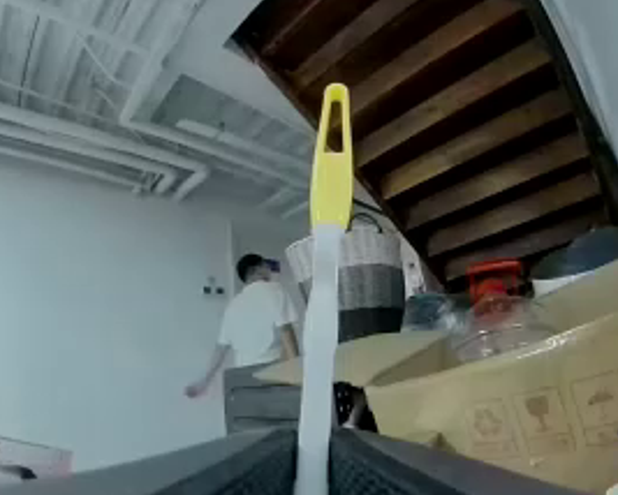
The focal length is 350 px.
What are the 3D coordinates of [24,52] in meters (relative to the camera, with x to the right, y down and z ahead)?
(-1.548, -1.073, 1.466)

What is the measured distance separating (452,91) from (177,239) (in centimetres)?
212.6

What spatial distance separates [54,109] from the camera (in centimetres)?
186.4

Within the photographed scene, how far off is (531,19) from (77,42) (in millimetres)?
2237

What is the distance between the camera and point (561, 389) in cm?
26.9

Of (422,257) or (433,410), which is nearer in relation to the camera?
(433,410)

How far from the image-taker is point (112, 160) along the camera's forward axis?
211.3 cm

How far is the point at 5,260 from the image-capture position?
1.73 meters

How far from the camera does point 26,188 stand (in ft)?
6.27

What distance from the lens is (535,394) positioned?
287 millimetres

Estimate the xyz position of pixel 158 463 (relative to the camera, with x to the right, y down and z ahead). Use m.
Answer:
(-0.037, 0.052, 0.073)

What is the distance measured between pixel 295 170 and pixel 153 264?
1.30 m

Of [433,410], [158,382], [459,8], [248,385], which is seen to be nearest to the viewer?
[433,410]

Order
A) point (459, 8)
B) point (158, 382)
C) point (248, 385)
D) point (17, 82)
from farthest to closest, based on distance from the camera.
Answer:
point (158, 382), point (17, 82), point (459, 8), point (248, 385)

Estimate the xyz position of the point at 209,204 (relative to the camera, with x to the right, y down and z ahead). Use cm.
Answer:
(-84.1, -36.5, 289.1)

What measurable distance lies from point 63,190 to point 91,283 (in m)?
0.66

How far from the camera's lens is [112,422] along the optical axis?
1.88 meters

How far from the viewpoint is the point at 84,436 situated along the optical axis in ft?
5.71

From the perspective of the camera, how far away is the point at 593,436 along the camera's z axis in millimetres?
241

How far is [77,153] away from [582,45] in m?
2.96

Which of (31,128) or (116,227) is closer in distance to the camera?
(31,128)

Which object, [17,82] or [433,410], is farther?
[17,82]

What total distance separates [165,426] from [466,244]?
2.35 metres
